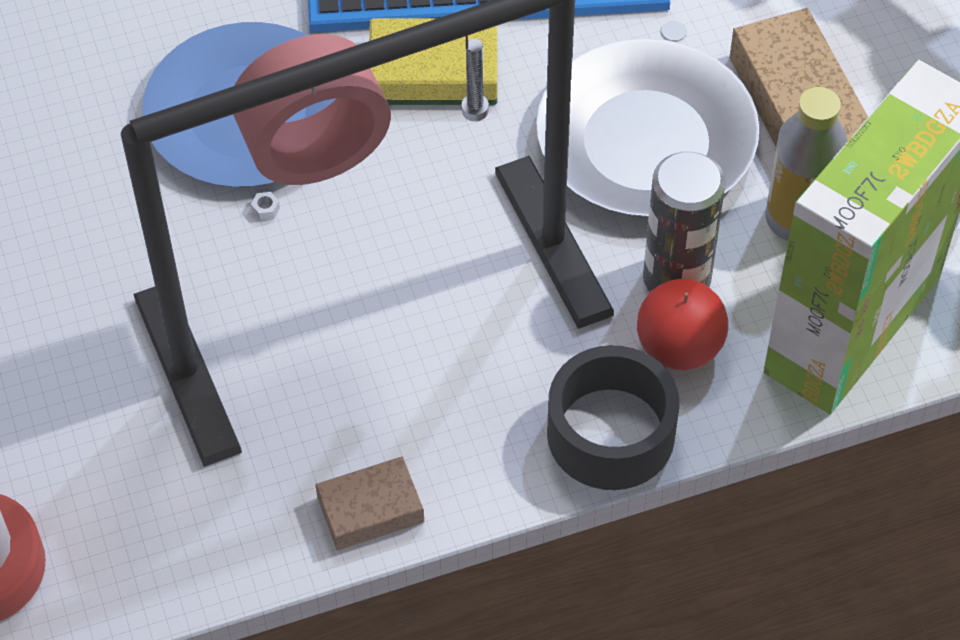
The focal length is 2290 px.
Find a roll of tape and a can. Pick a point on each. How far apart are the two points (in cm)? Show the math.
Roll of tape: pixel (619, 376), depth ≈ 170.1 cm
Can: pixel (683, 219), depth ≈ 165.7 cm
Offset across the image ≈ 12.3 cm
Depth offset = 170.1 − 165.7 = 4.4 cm
Distance = √(offset across the image² + depth offset²) = √(12.3² + 4.4²) = 13.1 cm
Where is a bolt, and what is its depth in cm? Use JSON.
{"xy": [474, 83], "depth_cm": 157.0}
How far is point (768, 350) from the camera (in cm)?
169.7
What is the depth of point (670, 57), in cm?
186.6
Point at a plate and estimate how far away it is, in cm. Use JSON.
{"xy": [651, 119], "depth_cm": 185.0}
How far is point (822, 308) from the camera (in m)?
1.609
